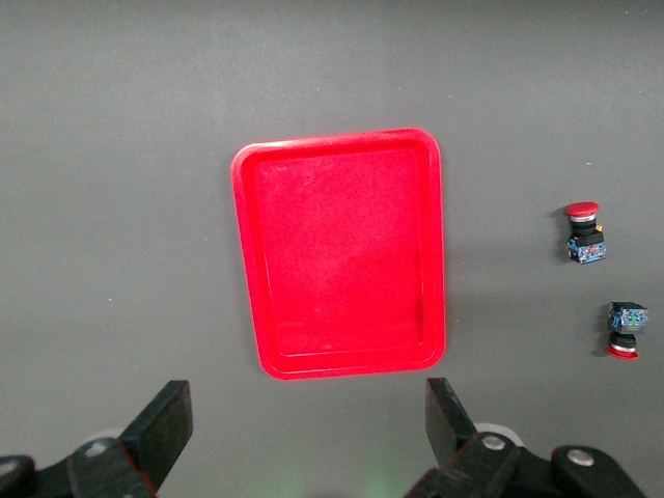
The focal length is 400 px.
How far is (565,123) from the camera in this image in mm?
519

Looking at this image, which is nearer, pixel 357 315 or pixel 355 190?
pixel 355 190

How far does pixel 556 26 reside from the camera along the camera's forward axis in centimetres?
49.1

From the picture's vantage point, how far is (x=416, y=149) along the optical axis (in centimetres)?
51.7

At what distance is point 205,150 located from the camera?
528 millimetres

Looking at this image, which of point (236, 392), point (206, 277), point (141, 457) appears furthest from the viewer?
point (236, 392)

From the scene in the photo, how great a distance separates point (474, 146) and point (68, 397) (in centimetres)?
70.6

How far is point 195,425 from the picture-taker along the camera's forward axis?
0.63m

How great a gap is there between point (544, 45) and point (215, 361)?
2.034 ft

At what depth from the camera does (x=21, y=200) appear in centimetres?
54.4

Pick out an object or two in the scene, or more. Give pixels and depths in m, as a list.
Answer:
- red tray (343, 253): 0.562 m

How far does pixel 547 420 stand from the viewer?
62.7 cm

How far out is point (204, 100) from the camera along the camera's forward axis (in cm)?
51.3

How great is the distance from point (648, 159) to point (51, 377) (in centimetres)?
91.2

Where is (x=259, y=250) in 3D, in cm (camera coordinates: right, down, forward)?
(-10.3, -0.4, 55.3)

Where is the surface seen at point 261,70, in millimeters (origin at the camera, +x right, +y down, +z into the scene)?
(-92, -231, 504)

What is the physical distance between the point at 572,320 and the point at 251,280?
1.538 ft

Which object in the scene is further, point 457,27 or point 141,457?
point 457,27
